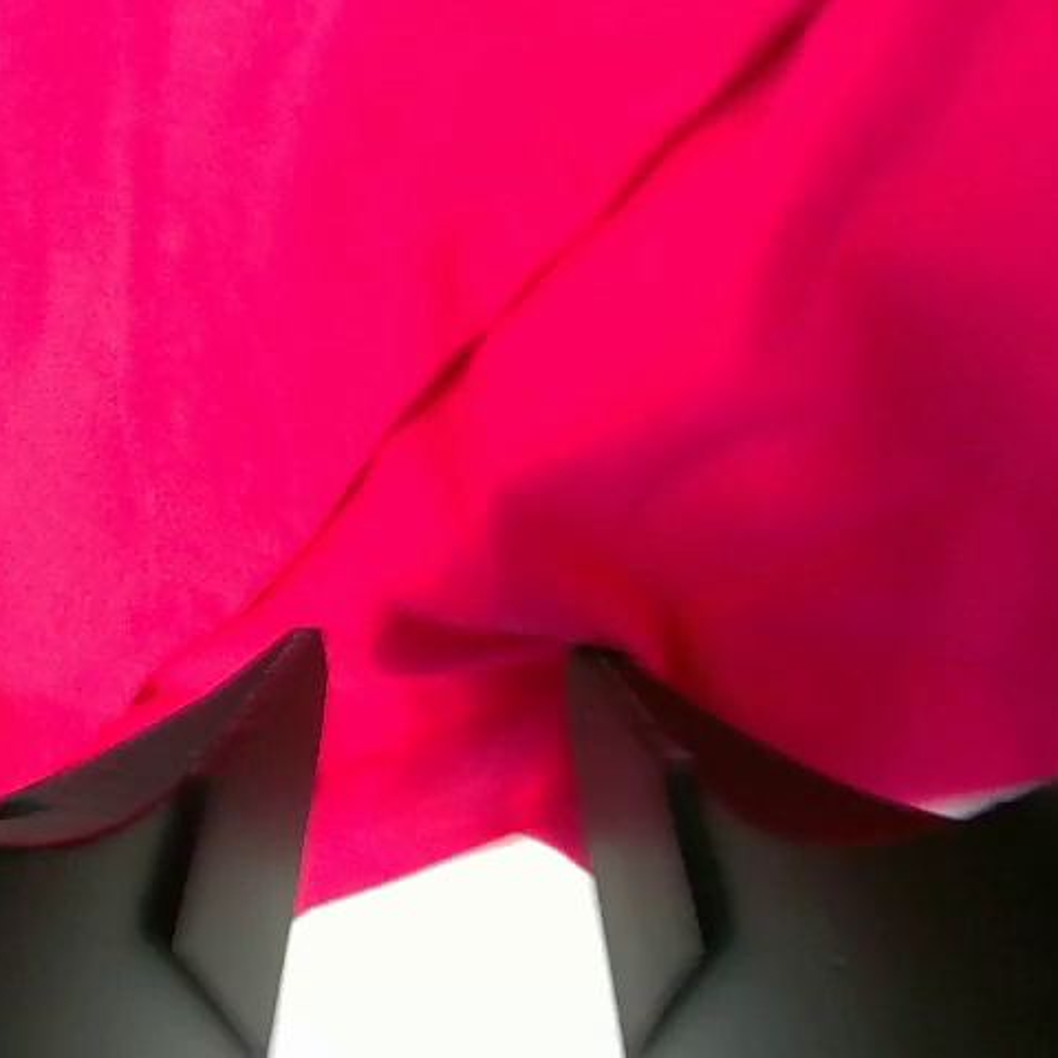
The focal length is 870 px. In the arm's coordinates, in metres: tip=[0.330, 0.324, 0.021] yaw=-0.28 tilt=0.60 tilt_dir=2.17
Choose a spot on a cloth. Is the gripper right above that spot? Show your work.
Cloth: pixel (468, 340)
Where the gripper would land: (472, 616)
Gap right in the picture ≈ -0.002 m
Gap up in the picture ≈ 0.050 m
Picture right, in the arm's axes = (cos(yaw), sin(yaw)) = (cos(-0.28), sin(-0.28)) = (0.961, -0.276)
Picture up, in the arm's axes = (-sin(yaw), cos(yaw)) = (0.276, 0.961)
Move = gap right · picture right + gap up · picture up = -0.002 · (0.961, -0.276) + 0.050 · (0.276, 0.961) = (0.012, 0.049) m
Goal = tip + move = (0.330, 0.324) + (0.012, 0.049) = (0.342, 0.373) m
Length of the move = √(0.012² + 0.049²) = 0.050 m
Lined up (within 0.02 m)? 0.050 ≥ 0.02, so no
